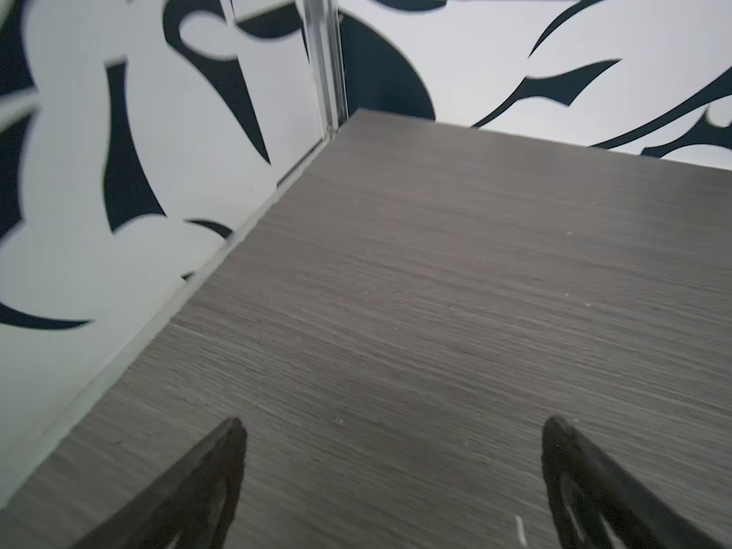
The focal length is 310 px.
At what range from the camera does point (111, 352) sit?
0.271m

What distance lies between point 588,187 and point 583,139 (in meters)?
0.121

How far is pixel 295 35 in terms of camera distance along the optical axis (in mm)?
386

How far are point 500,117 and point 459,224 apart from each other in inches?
8.75

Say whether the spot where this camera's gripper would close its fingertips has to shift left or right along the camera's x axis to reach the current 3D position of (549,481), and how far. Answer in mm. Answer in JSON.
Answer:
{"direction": "right", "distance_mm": 50}

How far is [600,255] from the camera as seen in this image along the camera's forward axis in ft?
0.802

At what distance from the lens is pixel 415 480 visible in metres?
0.161

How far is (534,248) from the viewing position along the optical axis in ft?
0.837

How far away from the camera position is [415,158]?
1.166ft

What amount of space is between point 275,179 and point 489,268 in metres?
0.291

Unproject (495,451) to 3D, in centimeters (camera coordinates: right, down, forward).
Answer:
(7.1, 8.9, 16.5)

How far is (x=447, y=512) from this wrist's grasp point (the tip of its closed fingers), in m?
0.089

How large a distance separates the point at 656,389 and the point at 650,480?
52mm

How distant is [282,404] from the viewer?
0.191m

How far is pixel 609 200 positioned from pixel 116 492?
426mm

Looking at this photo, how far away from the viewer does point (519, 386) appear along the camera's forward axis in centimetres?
18.4

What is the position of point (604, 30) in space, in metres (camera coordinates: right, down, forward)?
(0.263, -0.252, 0.308)

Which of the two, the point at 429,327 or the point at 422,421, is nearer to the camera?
the point at 422,421

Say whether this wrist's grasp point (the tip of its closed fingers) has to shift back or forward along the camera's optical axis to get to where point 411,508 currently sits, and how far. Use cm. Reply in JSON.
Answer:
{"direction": "forward", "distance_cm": 5.8}

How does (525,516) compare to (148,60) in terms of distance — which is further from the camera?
(148,60)

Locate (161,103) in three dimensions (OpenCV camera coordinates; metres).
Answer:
(-0.166, -0.132, 0.261)

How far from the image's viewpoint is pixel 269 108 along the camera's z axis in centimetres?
36.9

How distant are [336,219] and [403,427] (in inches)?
7.22

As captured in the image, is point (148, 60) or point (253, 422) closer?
point (253, 422)

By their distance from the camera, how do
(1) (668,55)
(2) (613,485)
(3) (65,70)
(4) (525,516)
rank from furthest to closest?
(1) (668,55), (3) (65,70), (4) (525,516), (2) (613,485)

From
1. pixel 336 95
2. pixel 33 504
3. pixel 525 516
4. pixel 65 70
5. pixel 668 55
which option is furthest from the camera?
pixel 336 95

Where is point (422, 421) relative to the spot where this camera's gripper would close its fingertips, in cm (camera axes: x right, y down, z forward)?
(2.6, 3.1, 8.2)
